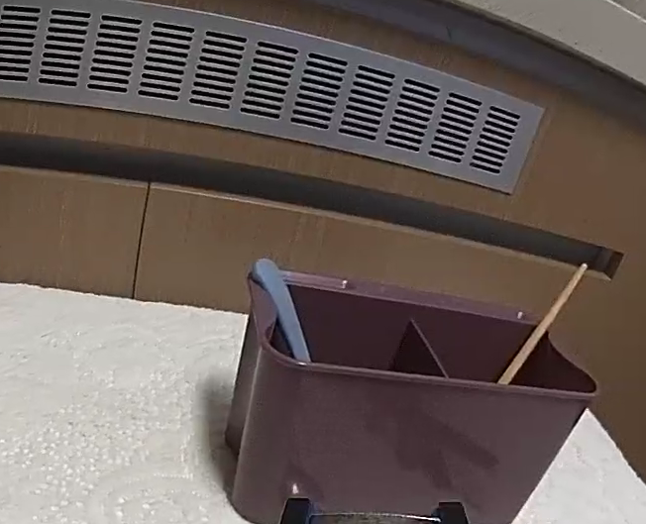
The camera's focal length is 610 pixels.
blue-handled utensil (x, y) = (285,310)
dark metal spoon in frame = no
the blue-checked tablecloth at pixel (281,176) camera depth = not in frame
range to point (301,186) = 47.3 cm
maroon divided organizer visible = yes
